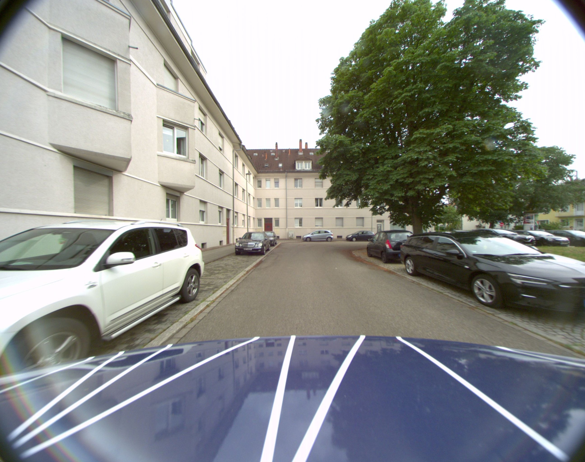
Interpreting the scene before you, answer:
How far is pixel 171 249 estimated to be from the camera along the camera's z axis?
159 inches

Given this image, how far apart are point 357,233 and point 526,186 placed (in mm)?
25929

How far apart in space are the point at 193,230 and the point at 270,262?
5278 millimetres

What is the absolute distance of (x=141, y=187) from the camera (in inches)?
319

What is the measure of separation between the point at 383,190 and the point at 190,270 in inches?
459

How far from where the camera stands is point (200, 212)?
13.8 metres

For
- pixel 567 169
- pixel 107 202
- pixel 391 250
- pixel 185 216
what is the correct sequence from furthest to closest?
pixel 567 169, pixel 185 216, pixel 391 250, pixel 107 202

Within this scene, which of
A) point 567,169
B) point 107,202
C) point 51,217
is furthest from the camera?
point 567,169

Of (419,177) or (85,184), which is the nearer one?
(85,184)

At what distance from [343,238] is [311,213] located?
6268 mm

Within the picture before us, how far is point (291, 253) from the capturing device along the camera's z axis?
1470 cm

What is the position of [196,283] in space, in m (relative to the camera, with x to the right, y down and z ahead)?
(-2.21, 1.15, 4.69)

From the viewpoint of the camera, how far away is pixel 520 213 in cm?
3242

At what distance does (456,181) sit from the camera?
11.2 m

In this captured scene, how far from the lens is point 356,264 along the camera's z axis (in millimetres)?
10060

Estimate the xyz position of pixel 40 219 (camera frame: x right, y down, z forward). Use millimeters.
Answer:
(-6051, -321, 4916)

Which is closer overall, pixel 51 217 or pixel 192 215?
pixel 51 217

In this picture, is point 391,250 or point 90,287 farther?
point 391,250

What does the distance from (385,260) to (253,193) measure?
23765mm

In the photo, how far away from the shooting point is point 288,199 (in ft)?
103

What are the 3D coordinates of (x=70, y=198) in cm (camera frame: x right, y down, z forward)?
(-611, -95, 563)

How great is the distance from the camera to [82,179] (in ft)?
19.8

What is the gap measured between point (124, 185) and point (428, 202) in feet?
56.5
